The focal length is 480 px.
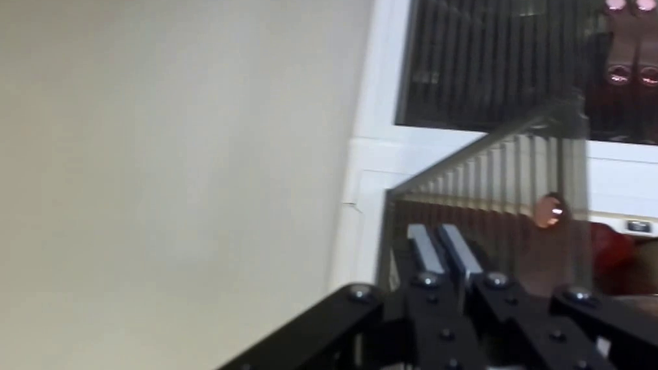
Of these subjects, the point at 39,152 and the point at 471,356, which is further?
the point at 39,152

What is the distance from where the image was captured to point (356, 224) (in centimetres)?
39.4

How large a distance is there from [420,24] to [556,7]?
4.87 inches

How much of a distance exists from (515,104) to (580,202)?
0.229 meters

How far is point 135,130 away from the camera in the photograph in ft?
2.520

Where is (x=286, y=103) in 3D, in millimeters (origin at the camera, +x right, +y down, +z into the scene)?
(-65, -126, 744)

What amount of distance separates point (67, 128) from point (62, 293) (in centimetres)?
27.0

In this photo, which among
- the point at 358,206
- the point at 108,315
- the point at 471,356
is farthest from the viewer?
the point at 108,315

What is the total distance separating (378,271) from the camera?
0.379 meters

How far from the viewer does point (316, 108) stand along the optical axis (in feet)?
2.400

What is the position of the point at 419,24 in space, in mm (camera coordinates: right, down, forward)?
(86, -152, 454)

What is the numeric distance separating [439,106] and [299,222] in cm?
31.6

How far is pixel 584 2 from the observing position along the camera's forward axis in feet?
1.425

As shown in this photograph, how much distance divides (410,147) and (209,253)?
1.263ft

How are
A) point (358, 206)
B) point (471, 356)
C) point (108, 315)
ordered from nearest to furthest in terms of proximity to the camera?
point (471, 356) → point (358, 206) → point (108, 315)

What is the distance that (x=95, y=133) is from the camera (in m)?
0.778

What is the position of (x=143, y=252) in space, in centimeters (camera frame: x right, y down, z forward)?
(-26.7, 9.8, 69.3)

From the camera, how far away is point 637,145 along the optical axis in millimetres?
375

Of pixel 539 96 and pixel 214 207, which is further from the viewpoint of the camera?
pixel 214 207

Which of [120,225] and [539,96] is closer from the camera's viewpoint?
[539,96]

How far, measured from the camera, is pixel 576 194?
19.8cm

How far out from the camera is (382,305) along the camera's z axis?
114mm

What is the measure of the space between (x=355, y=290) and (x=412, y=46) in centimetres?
37.0
